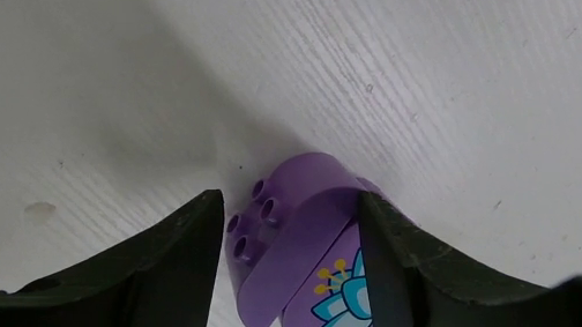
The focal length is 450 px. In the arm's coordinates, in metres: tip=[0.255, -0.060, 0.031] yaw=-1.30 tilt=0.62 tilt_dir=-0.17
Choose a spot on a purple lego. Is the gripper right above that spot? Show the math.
Purple lego: pixel (290, 266)
Where the gripper would land: (286, 200)
Error right in the image ≈ -0.002 m
Error up in the image ≈ -0.018 m
Image right, in the arm's axes = (cos(yaw), sin(yaw)) = (cos(-1.30), sin(-1.30)) = (0.267, -0.964)
Image up, in the arm's axes = (-sin(yaw), cos(yaw)) = (0.964, 0.267)
Move = error right × image right + error up × image up = -0.002 × (0.267, -0.964) + (-0.018) × (0.964, 0.267) = (-0.018, -0.003) m
Target = tip + move = (0.255, -0.060) + (-0.018, -0.003) = (0.237, -0.063) m
Distance to move = √((-0.018)² + (-0.003)²) = 0.018 m
Lined up (within 0.02 m)? 0.018 < 0.02, so yes
